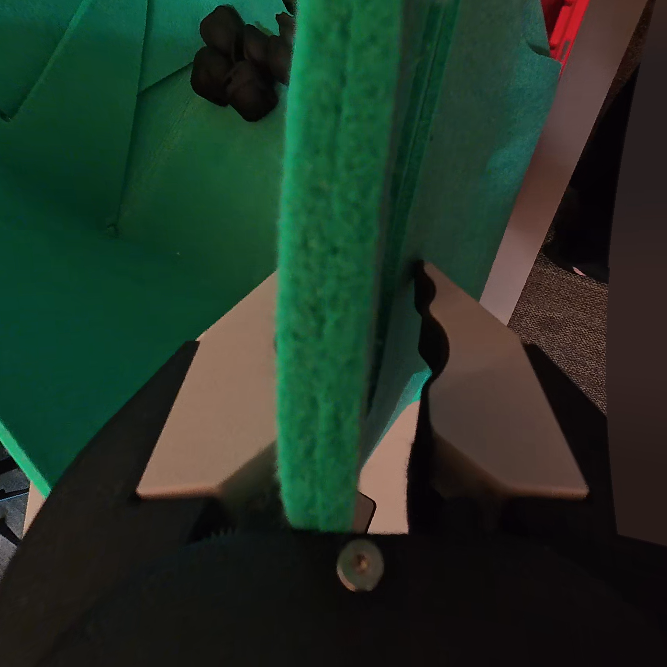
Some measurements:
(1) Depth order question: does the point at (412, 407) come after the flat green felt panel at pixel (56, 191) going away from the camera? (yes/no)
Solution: yes
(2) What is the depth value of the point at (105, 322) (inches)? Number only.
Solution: 8.0
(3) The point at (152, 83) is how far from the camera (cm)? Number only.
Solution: 40.7
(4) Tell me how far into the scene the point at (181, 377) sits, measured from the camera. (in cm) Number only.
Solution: 8.8
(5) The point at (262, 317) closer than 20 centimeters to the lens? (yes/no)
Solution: yes
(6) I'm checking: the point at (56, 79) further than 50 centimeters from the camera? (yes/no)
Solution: no
